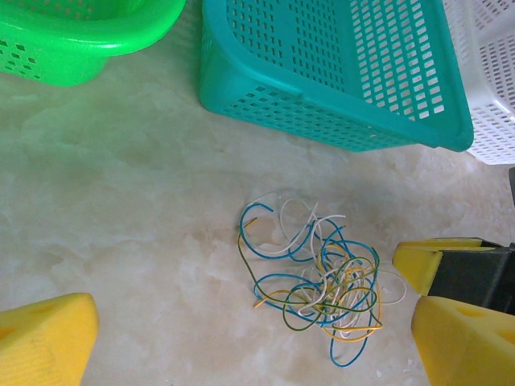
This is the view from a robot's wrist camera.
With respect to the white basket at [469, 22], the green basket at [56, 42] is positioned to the left in the frame.
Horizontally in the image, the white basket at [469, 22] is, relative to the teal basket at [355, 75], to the right.
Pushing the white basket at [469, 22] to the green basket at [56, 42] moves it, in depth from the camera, closer
